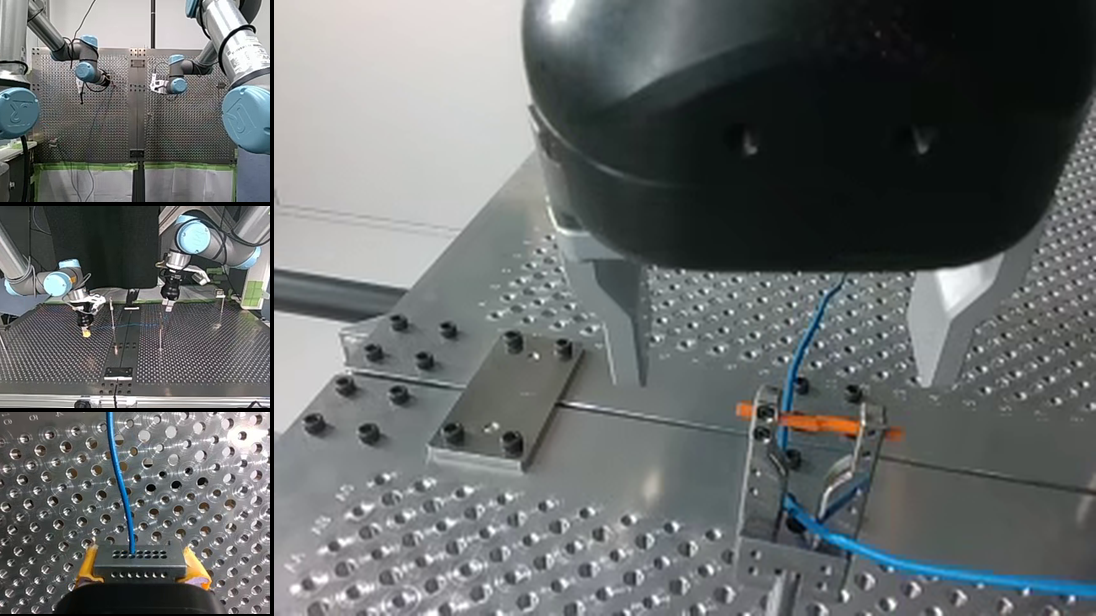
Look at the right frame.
### Tell me the distance between point (x=434, y=286) and the clip near (x=807, y=473).
A) 15.9 cm B) 47.0 cm C) 9.2 cm D) 27.3 cm
D)

### What distance is the clip near (x=807, y=473) from the camera at?
A) 39.1 cm B) 25.7 cm
A)

### Estimate the distance from the camera to point (x=958, y=514).
A) 3.9 cm B) 17.5 cm C) 8.2 cm D) 37.3 cm
D)

### Quick one: depth of point (x=671, y=378)?
A) 44.9 cm B) 212.9 cm C) 463.6 cm D) 97.7 cm
A)

